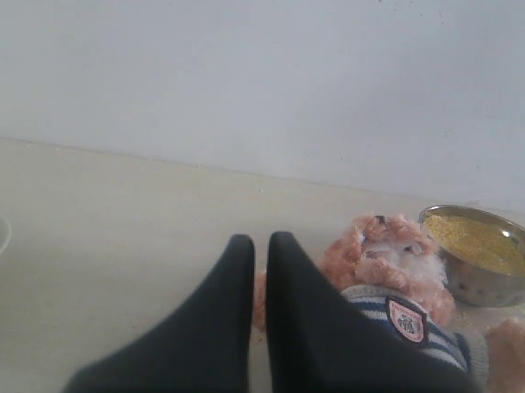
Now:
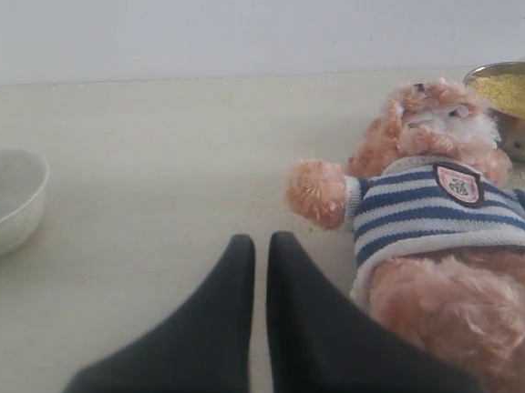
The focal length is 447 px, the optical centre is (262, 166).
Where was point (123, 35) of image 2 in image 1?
[112, 111]
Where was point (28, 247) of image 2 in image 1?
out of view
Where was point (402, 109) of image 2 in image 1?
[363, 237]
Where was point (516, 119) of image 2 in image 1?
[462, 262]
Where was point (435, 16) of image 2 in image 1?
[399, 150]
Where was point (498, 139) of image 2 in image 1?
[445, 281]
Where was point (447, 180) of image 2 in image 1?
[397, 315]
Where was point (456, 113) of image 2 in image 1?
[410, 249]
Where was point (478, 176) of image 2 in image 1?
[424, 315]
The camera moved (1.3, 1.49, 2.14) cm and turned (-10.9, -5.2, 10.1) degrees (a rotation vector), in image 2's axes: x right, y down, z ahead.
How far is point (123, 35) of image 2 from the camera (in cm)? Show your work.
In image 1: (112, 111)
Lens distortion: small
Corrected for the turn = (112, 111) rotated by (10.9, 5.2, -10.1) degrees = (136, 49)
Shift in y = 49 - 35 = 14 px
Pixels from centre = 49 - 166 = -117 px
Depth = (focal length * move down - pixels from centre * move ahead) / shift = (447 * 1.49 - (-117) * 2.14) / 14 = (666.03 - (-250.38)) / 14 = 916.41 / 14 = 65.5 cm
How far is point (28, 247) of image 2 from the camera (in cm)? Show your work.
In image 1: out of view, so can't triangulate
Depth ~ 39.3 cm
